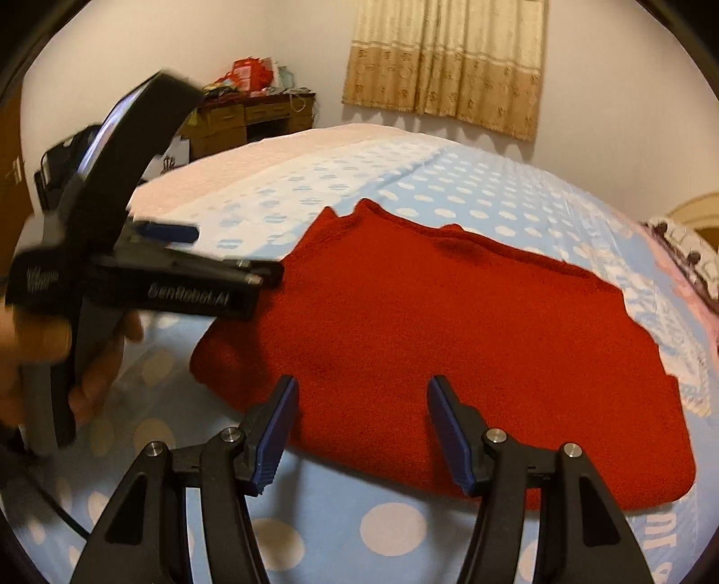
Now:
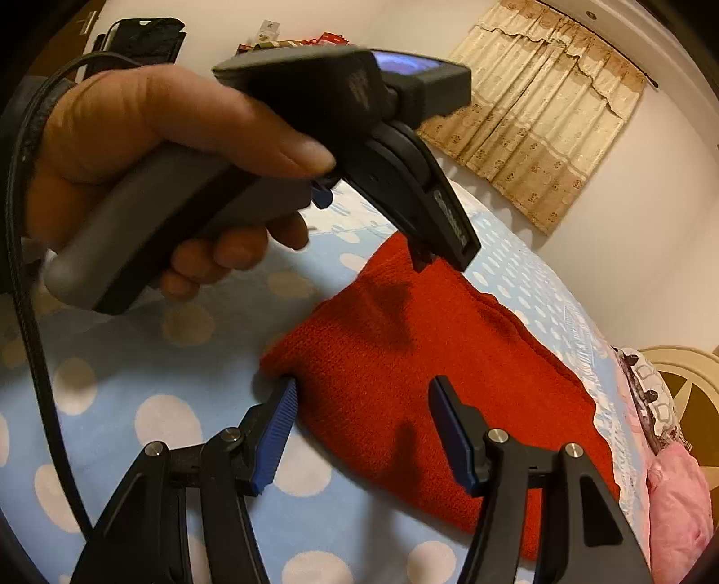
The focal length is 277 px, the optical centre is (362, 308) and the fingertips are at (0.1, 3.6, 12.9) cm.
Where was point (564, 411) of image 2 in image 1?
[579, 313]
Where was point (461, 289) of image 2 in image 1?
[410, 233]
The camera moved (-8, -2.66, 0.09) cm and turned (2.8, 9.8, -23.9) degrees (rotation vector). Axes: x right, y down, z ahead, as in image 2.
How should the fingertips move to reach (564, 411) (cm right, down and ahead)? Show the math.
Match in image 1: (579, 313)
Lens distortion: too large to triangulate
Estimated depth ~ 22.2 cm
Right of the camera ~ 21.6 cm
Down from the camera ~ 11.0 cm
Offset = (right, down, depth) - fingertips = (21.6, 11.0, 22.2) - (0.1, 3.6, 12.9) = (21.5, 7.4, 9.3) cm
Between the fingers? no
